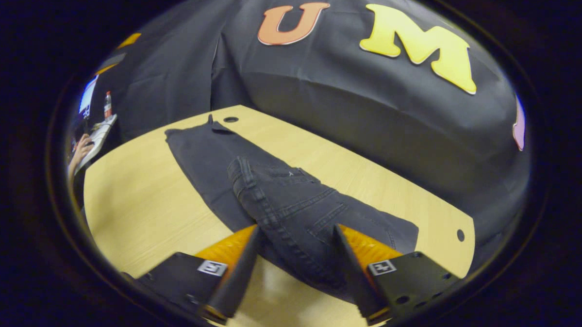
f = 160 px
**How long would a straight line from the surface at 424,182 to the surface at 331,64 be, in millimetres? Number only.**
545

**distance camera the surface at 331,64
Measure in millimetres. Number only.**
385

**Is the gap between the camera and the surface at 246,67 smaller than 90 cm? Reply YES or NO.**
YES.

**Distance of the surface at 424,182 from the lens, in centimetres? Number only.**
38.7

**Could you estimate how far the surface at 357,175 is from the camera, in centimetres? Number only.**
39.7

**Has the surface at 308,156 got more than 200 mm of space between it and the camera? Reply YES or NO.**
YES.

